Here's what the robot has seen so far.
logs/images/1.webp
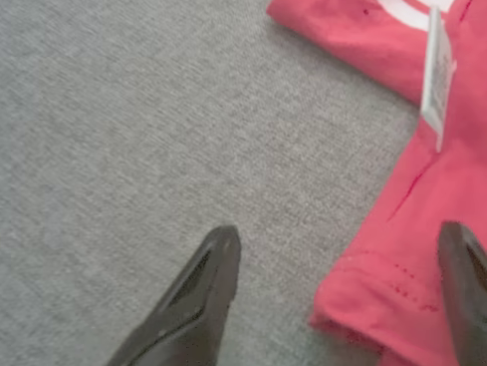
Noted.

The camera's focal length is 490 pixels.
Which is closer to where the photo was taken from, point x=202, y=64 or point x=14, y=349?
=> point x=14, y=349
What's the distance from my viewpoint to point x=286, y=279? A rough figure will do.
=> roughly 12 cm
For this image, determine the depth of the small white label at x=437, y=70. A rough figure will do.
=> roughly 13 cm
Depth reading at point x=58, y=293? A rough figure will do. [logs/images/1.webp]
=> roughly 12 cm
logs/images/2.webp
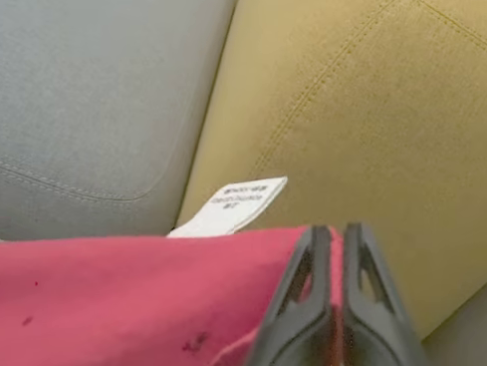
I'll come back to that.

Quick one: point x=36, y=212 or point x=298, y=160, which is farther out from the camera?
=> point x=36, y=212
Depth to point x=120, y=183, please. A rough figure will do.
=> roughly 55 cm
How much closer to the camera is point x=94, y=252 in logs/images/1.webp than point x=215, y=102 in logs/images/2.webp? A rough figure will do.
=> 58 cm
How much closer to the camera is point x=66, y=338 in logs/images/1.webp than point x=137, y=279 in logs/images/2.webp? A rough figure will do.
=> 4 cm
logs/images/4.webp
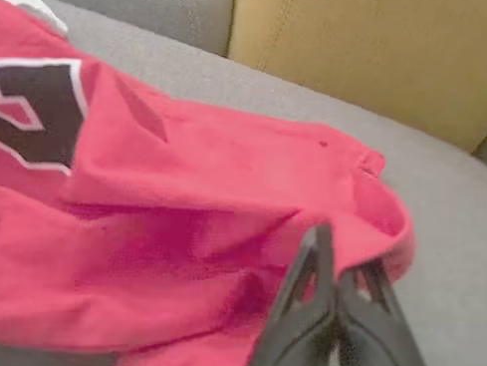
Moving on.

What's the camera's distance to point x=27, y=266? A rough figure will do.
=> roughly 14 cm
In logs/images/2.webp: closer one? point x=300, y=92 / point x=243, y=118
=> point x=300, y=92
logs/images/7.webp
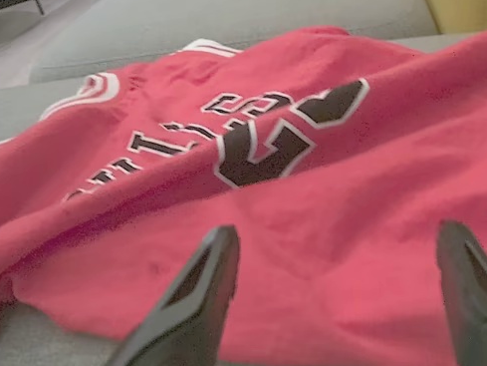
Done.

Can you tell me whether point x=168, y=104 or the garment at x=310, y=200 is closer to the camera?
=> the garment at x=310, y=200
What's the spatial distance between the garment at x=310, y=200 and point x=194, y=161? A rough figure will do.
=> roughly 6 cm
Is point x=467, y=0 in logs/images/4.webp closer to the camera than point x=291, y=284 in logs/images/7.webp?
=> no
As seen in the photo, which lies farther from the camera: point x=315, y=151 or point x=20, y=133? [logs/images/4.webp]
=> point x=315, y=151
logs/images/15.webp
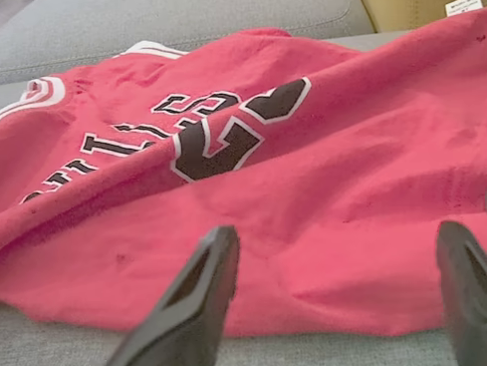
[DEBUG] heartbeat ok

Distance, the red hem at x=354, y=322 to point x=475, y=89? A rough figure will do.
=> roughly 19 cm
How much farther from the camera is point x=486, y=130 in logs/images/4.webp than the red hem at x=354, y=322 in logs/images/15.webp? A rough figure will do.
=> 35 cm
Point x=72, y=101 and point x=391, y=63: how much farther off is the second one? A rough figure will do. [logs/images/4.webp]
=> roughly 30 cm
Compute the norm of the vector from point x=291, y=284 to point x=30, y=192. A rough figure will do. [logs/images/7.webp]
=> roughly 16 cm
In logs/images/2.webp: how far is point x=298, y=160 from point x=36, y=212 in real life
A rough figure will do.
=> roughly 27 cm
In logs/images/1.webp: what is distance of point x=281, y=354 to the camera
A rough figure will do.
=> roughly 11 cm
